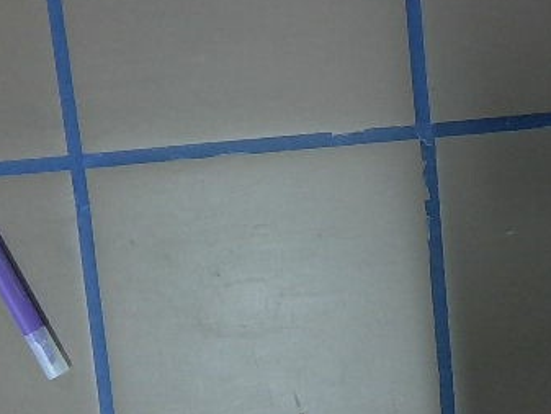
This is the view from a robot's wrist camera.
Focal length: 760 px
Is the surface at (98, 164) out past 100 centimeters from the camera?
No.
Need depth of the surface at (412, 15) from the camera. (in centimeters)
50.1 centimeters.
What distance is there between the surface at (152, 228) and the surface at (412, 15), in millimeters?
229 millimeters.
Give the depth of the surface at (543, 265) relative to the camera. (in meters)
0.501 meters.
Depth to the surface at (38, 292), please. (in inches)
21.9 inches.
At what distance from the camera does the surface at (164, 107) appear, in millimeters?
531 millimeters.
